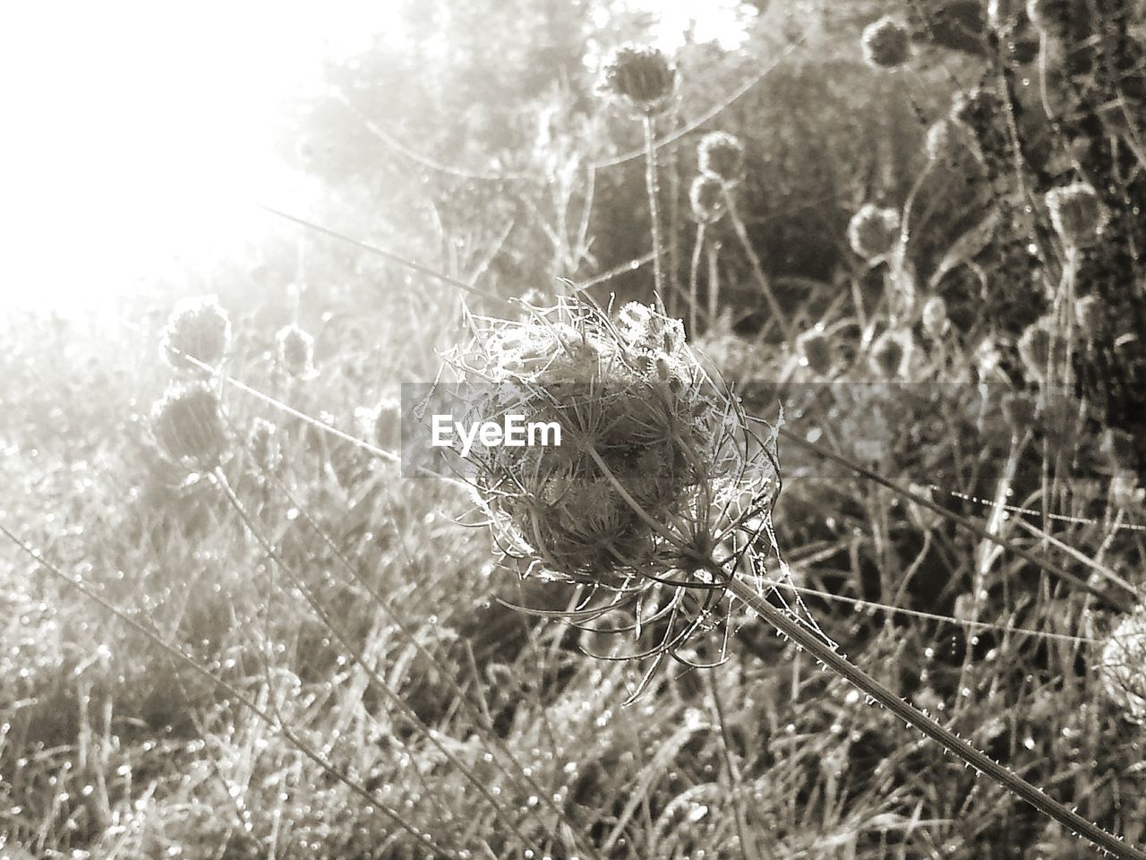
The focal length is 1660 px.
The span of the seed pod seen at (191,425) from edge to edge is 1.1in.
